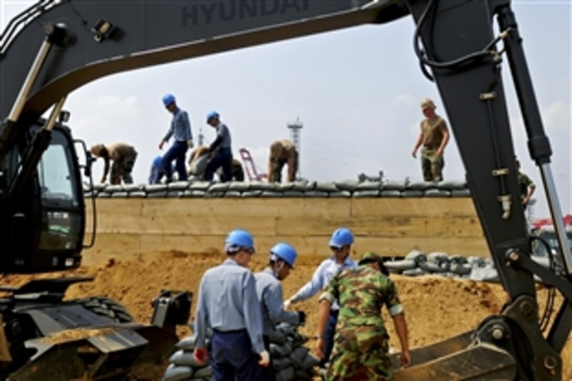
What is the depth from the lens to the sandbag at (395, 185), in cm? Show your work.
Opposite edges: (382, 185), (406, 186)
Physical span across the view ≈ 36.0 cm
Span in the image = √((406 - 382)² + (186 - 185)²) = 24 px
Focal length ≈ 740 px
Distance = focal length · physical span / span in the image = 740 · 36.0 / 24 = 1110.0 cm
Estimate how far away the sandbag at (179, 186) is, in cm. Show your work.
Opposite edges: (167, 186), (188, 185)
Physical span across the view ≈ 36.2 cm
Span in the image = √((188 - 167)² + (186 - 185)²) = 21 px
Distance = focal length · physical span / span in the image = 740 · 36.2 / 21 = 1275.6 cm
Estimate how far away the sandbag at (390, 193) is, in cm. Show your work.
Opposite edges: (380, 193), (400, 193)
Physical span across the view ≈ 32.7 cm
Span in the image = 400 - 380 = 20 px
Distance = focal length · physical span / span in the image = 740 · 32.7 / 20 = 1209.9 cm
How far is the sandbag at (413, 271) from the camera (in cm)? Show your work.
Opposite edges: (401, 274), (425, 271)
Physical span across the view ≈ 35.8 cm
Span in the image = √((425 - 401)² + (274 - 271)²) = 24 px
Distance = focal length · physical span / span in the image = 740 · 35.8 / 24 = 1103.8 cm
